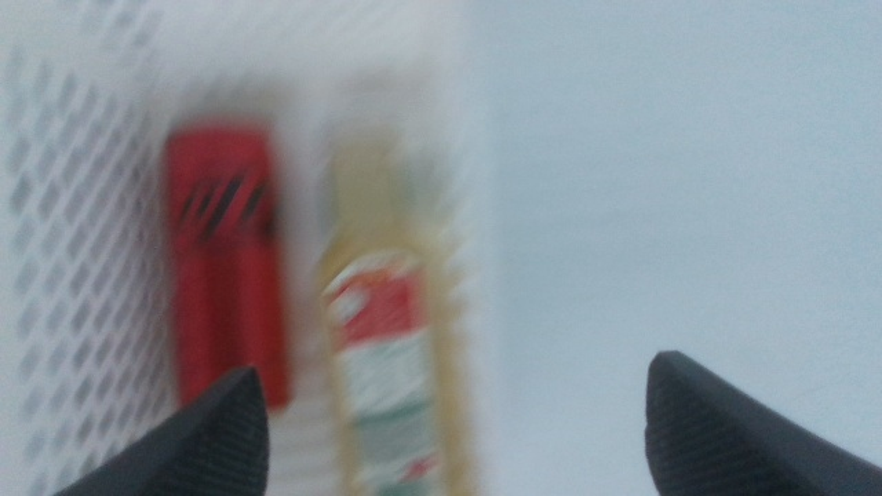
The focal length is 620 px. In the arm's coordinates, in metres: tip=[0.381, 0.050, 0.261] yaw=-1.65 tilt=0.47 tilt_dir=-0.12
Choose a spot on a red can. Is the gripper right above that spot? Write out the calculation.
Red can: at (223, 262)
Spot straight below the gripper: (447, 355)
Error right in the image ≈ -0.098 m
Error up in the image ≈ 0.043 m
Image right, in the arm's axes = (cos(yaw), sin(yaw)) = (cos(-1.65), sin(-1.65)) = (-0.079, -0.997)
Image up, in the arm's axes = (-sin(yaw), cos(yaw)) = (0.997, -0.079)
Move = error right × image right + error up × image up = -0.098 × (-0.079, -0.997) + 0.043 × (0.997, -0.079) = (0.051, 0.094) m
Goal = tip + move = (0.381, 0.050) + (0.051, 0.094) = (0.432, 0.144) m
Length of the move = √(0.051² + 0.094²) = 0.107 m
Lined up (within 0.02 m)? 0.107 ≥ 0.02, so no
